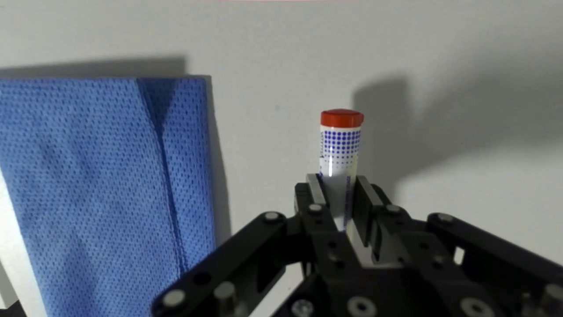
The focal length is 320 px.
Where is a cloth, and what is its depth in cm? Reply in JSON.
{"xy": [104, 144], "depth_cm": 18.2}
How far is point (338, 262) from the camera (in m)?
0.092
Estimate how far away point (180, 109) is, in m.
0.178
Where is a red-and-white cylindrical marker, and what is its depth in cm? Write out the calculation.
Location: (341, 120)
Opposite edges: (320, 166), (356, 171)
Size in the image = √((356 − 320)² + (171 − 166)²) = 36 px
Physical size ≈ 1.8 cm
Depth = focal length × physical size / size in the image = 320 × 1.8 / 36 = 16.0 cm
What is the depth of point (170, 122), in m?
0.179
